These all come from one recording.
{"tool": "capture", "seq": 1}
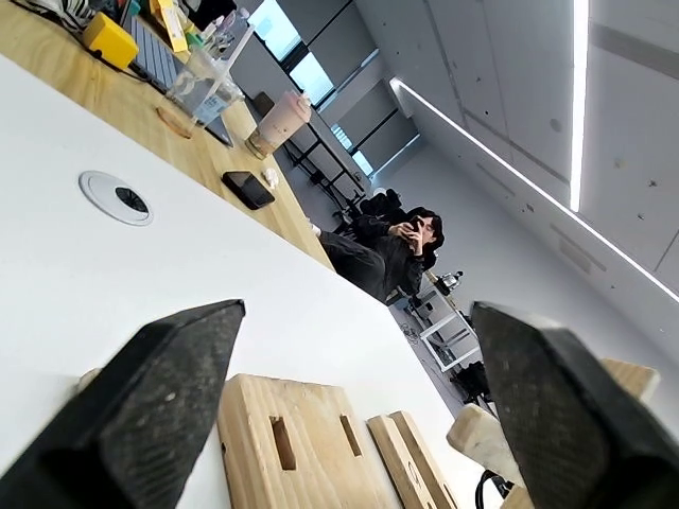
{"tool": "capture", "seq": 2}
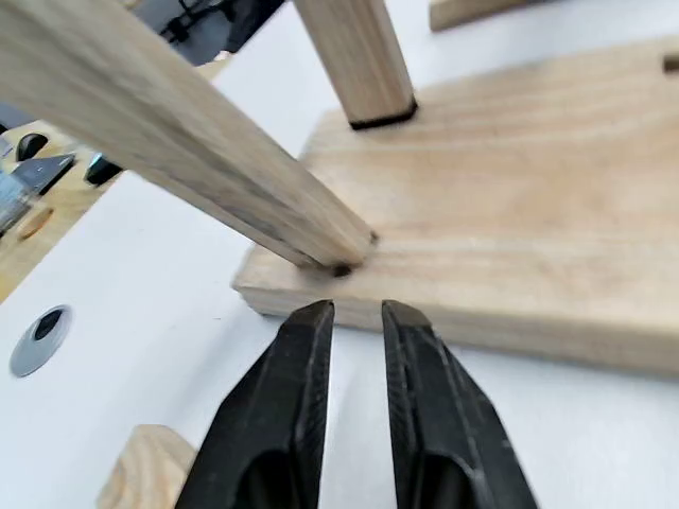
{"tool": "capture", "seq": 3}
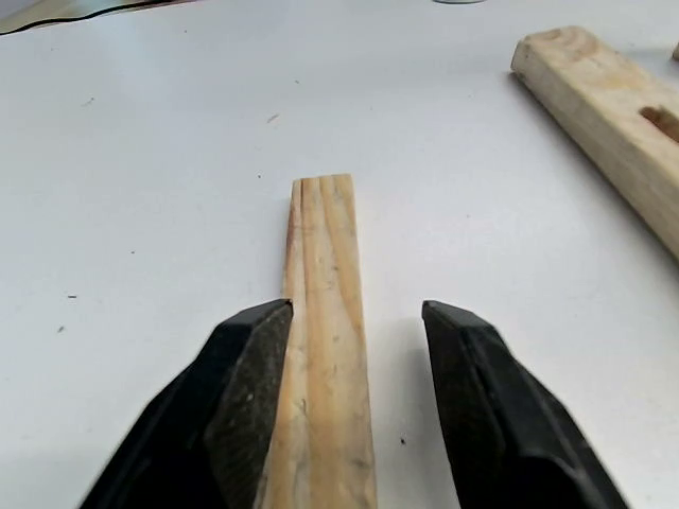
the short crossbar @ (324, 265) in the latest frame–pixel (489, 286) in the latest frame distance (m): 0.059
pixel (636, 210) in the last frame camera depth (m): 0.130
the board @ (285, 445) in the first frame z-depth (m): 0.231
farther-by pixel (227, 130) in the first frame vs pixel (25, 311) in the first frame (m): 0.641
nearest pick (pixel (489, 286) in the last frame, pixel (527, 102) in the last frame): pixel (489, 286) in the last frame
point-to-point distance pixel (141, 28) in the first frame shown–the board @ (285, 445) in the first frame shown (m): 0.973
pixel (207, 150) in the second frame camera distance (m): 0.080
